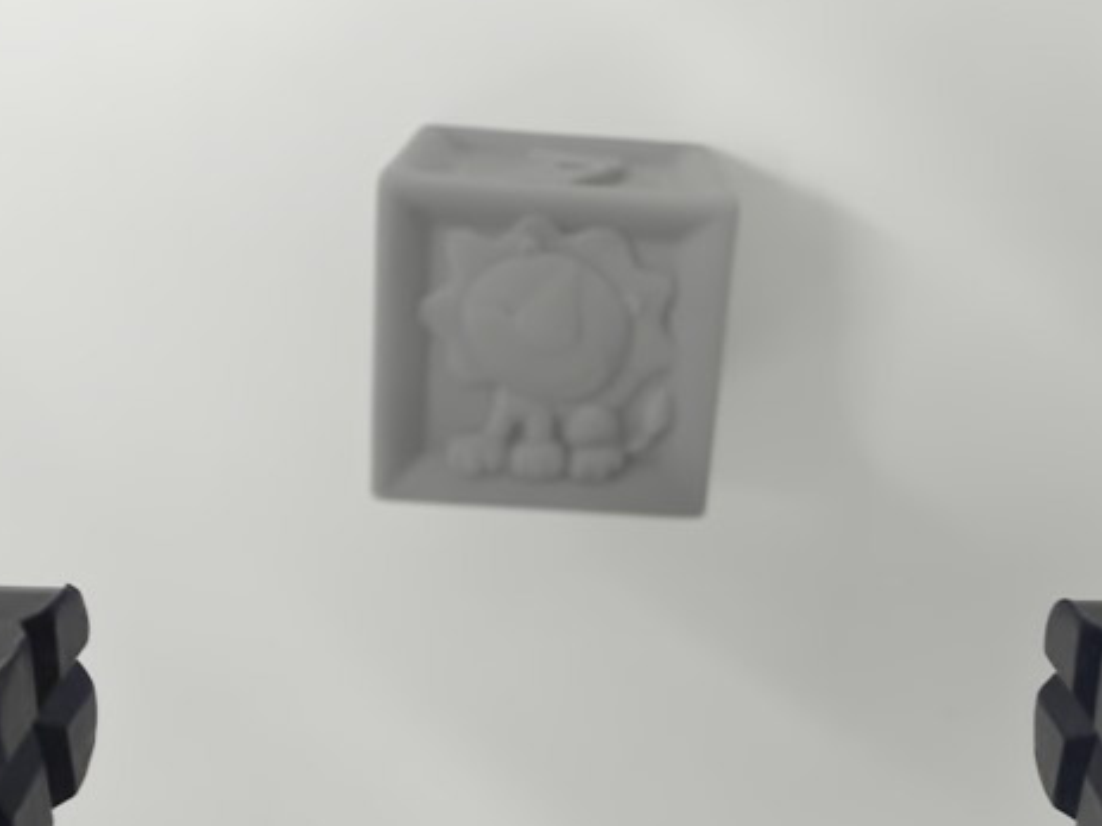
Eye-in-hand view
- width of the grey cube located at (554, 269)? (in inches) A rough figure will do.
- Around 2 inches.
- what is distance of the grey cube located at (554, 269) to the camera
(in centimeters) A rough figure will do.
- Around 18 centimeters.
